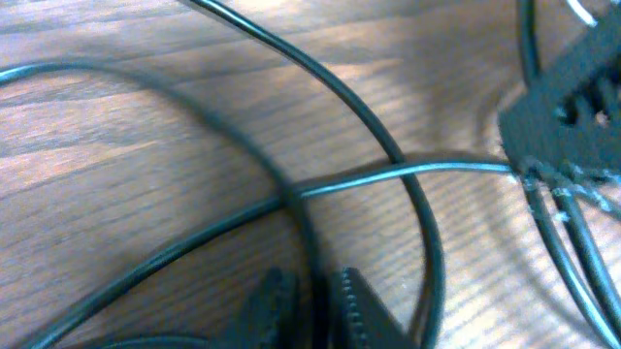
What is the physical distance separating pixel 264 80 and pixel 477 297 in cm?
11.1

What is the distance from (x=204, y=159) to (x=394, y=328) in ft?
0.262

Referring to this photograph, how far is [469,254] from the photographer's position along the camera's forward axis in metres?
0.114

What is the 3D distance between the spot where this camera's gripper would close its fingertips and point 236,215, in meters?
0.033

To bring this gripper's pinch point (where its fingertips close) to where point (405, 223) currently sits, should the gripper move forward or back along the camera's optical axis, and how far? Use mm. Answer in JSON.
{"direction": "forward", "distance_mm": 19}

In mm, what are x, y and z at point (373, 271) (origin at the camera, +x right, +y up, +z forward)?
(20, -33, 106)

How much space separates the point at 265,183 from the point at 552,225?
110mm

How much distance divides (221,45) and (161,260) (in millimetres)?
84

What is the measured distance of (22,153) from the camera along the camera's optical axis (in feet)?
0.328

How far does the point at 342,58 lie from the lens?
13.2 cm

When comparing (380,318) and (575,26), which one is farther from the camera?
(575,26)

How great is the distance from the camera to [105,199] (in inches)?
3.93

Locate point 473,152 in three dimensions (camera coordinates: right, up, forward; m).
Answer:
(0.065, 0.009, 0.128)

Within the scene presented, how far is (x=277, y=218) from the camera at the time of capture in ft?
0.350

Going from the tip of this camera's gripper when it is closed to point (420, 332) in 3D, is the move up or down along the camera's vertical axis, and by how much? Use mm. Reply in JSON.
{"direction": "down", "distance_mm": 18}

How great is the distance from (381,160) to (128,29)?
110 mm

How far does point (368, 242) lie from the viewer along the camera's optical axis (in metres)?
0.109

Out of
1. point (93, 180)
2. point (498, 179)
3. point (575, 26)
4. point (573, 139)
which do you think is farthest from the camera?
point (575, 26)

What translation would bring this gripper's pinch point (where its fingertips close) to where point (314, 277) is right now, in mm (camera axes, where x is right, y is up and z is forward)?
(2, 0, 7)

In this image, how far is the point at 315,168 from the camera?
0.377 feet

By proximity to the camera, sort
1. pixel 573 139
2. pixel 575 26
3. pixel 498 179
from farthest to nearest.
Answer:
pixel 575 26 → pixel 498 179 → pixel 573 139

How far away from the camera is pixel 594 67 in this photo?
0.062 metres

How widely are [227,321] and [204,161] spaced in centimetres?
5.2

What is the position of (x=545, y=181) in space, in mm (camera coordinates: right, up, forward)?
(55, -1, 74)

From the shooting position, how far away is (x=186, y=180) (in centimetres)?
10.6

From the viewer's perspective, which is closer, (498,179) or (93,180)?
(93,180)

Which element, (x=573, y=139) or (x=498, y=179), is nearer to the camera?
(x=573, y=139)
